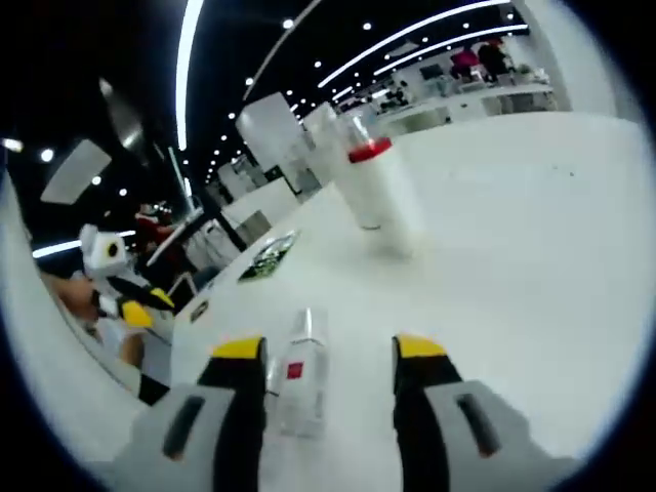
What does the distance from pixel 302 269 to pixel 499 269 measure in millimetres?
269

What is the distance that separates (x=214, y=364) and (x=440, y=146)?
0.650 meters

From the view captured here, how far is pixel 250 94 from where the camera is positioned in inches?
142.17

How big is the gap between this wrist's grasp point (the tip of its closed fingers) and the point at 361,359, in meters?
0.051

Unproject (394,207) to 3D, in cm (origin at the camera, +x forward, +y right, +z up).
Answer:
(19.9, 6.2, 3.5)

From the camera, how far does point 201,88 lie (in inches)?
91.79

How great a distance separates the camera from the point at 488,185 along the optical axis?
24.7cm

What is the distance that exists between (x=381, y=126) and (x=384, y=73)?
4.160 metres

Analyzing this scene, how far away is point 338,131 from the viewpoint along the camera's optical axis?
0.194 meters

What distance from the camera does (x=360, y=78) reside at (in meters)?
4.751

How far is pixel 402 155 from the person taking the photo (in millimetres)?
602

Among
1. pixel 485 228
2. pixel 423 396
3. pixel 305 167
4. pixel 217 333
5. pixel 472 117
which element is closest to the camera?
pixel 423 396

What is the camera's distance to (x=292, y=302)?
0.890 feet

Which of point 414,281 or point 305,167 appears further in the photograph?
point 305,167

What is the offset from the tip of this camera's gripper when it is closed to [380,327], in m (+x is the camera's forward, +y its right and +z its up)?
(0.046, 0.034, -0.018)

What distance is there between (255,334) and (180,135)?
4.299m

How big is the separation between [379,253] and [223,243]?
1808 millimetres

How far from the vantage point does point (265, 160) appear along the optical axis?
4.426 m

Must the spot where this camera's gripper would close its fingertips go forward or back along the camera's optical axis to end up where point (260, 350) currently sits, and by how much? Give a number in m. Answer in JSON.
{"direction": "back", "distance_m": 0.038}

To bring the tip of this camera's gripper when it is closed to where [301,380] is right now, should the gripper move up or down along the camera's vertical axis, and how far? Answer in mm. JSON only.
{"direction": "down", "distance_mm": 44}

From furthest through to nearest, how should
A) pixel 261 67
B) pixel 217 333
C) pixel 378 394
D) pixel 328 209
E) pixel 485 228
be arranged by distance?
pixel 261 67 > pixel 328 209 > pixel 217 333 > pixel 485 228 > pixel 378 394

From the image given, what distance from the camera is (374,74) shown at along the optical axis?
457.9 cm

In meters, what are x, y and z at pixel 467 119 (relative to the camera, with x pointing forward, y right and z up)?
(1.476, 1.322, 1.185)

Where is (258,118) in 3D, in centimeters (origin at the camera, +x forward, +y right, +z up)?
(389.3, -152.7, 270.2)

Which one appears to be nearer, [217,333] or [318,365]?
[318,365]

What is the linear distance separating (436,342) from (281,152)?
4647 millimetres

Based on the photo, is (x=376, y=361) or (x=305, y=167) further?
(x=305, y=167)
